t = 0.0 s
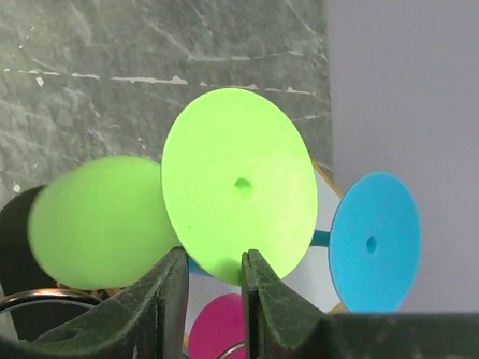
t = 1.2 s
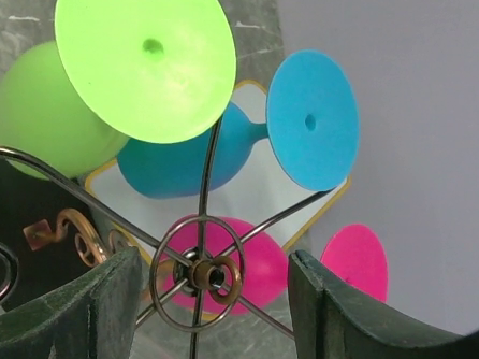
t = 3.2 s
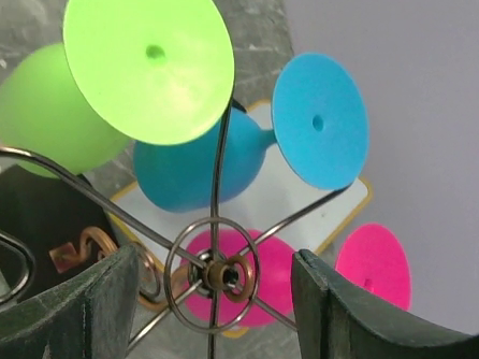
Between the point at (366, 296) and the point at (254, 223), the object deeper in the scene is the point at (254, 223).
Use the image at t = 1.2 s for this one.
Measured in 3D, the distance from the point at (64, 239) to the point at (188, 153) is 25 centimetres.
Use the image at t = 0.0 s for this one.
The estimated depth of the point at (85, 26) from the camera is 46 centimetres.
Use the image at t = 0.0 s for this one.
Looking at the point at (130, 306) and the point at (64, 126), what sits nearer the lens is the point at (130, 306).
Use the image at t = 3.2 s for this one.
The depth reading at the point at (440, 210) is 57 centimetres.
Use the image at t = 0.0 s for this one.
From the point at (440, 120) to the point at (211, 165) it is 50 centimetres.
